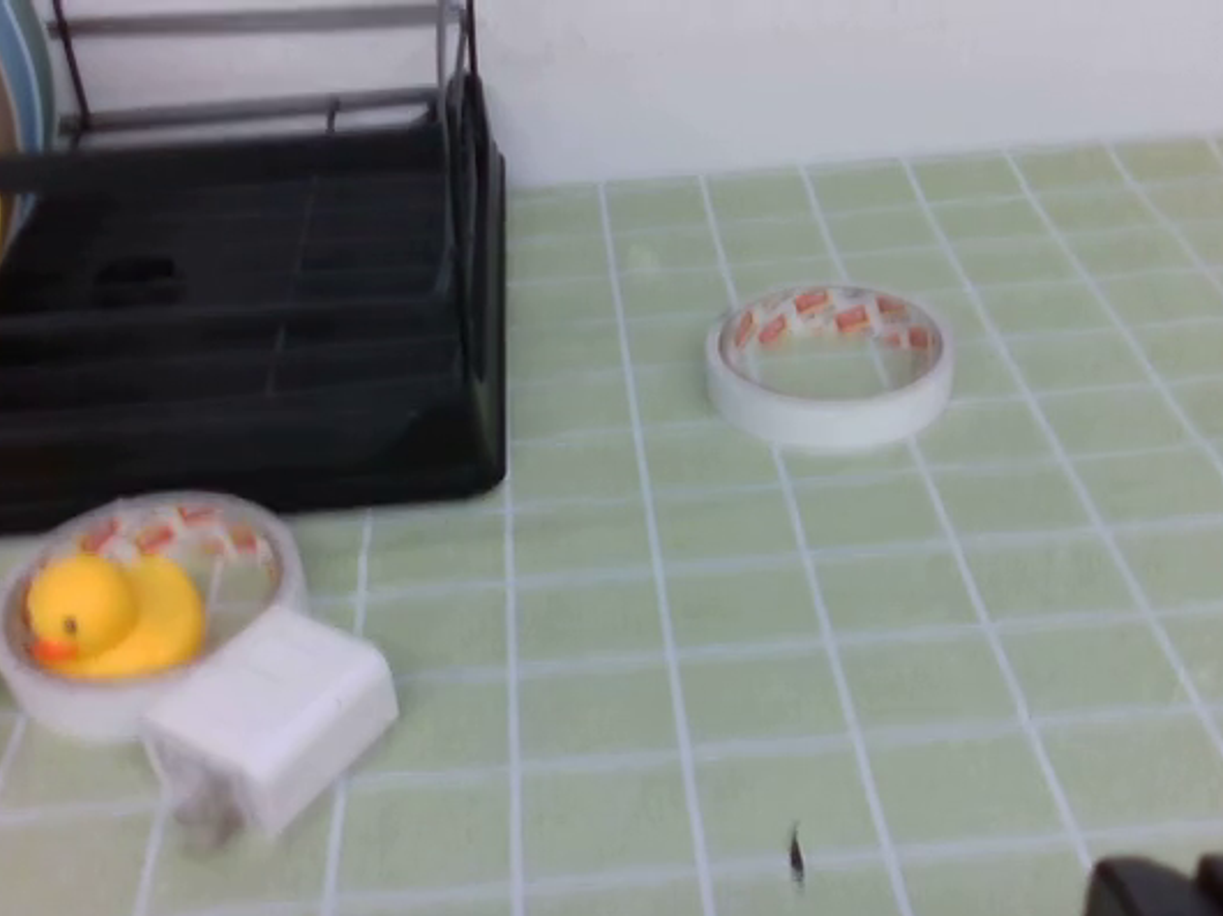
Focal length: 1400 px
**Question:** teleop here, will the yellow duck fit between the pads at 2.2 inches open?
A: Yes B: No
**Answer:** A

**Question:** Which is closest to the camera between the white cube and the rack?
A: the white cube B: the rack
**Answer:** A

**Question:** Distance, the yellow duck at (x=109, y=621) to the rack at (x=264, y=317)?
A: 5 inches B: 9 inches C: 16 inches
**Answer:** A

